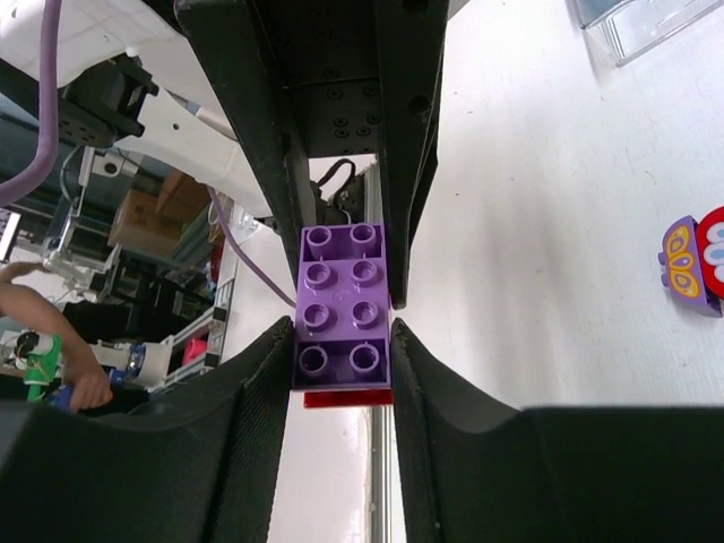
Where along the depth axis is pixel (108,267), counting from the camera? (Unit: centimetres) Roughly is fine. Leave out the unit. 263
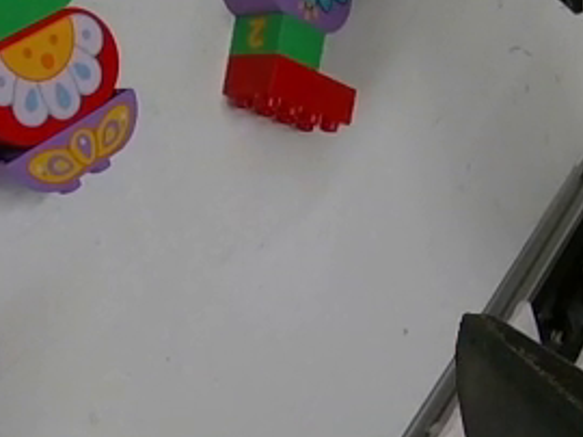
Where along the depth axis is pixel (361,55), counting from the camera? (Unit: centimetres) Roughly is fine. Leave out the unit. 49
